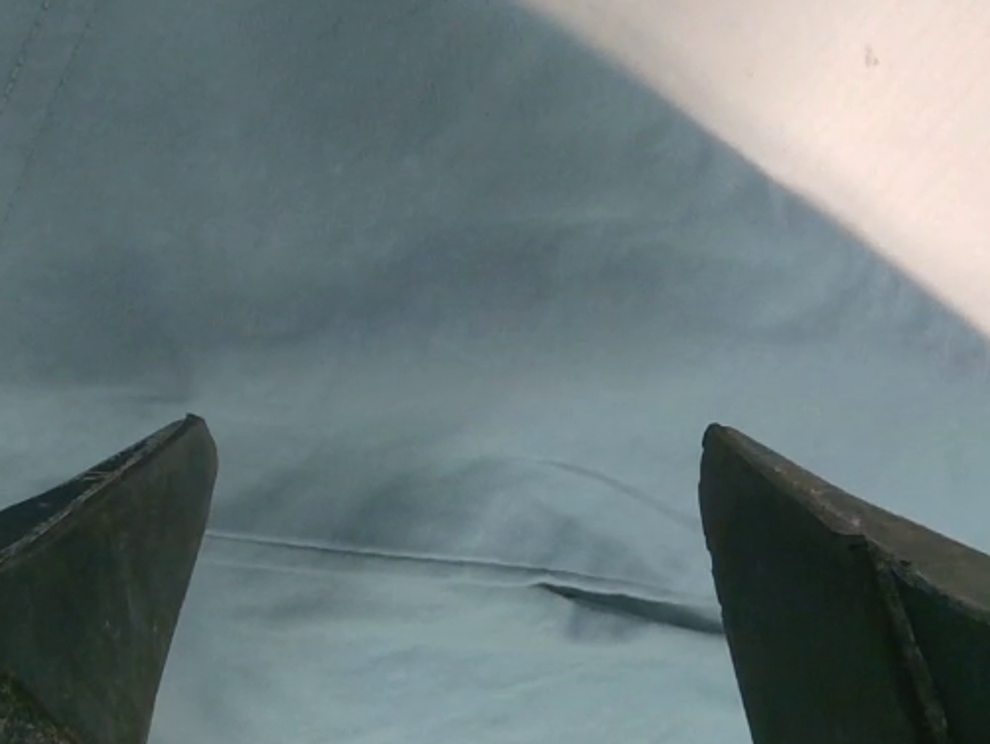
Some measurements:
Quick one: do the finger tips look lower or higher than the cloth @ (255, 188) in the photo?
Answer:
Lower.
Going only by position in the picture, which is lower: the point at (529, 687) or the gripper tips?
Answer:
The point at (529, 687).
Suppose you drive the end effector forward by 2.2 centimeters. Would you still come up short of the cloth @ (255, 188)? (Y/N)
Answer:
Y.
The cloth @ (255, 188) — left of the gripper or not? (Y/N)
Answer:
Y.
